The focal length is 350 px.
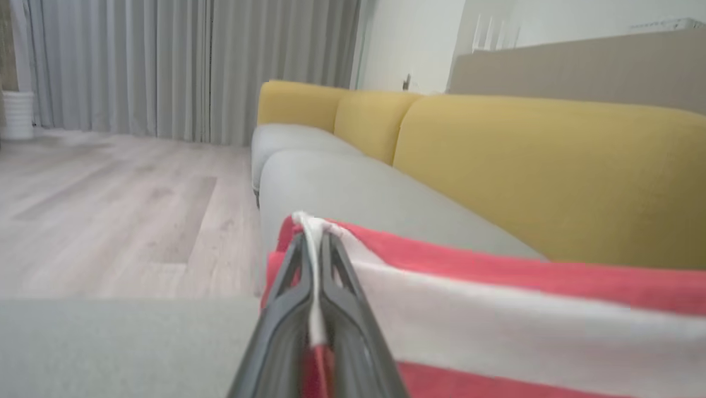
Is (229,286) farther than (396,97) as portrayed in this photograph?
No

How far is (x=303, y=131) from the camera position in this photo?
2194 millimetres

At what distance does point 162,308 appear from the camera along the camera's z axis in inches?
13.43

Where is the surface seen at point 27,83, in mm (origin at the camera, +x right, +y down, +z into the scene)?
(-2849, -1035, 2703)

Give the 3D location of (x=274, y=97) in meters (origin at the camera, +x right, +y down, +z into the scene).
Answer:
(-0.608, -0.792, 2.677)

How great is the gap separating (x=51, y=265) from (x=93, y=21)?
9.667 ft

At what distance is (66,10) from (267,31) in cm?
176.9

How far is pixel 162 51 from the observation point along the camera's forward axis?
3.080 meters

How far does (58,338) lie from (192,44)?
3506 mm

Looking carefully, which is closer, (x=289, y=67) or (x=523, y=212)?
(x=523, y=212)

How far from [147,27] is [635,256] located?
12.211 feet

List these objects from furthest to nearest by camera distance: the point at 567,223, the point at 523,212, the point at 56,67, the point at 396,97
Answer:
the point at 56,67 > the point at 396,97 > the point at 523,212 > the point at 567,223

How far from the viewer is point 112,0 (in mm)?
2850

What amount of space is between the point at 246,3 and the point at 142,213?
8.410ft

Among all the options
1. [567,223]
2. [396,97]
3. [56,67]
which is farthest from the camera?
[56,67]

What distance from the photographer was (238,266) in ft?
3.829

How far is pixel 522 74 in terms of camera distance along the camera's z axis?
4.759 feet

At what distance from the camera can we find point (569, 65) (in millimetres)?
1248

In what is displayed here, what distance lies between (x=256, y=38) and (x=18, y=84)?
80.95 inches

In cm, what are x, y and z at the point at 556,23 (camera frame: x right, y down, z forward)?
(94.8, -81.8, 172.6)

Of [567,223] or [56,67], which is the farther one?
[56,67]

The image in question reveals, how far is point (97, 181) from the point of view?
176.1 cm

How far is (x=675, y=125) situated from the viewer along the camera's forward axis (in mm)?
670
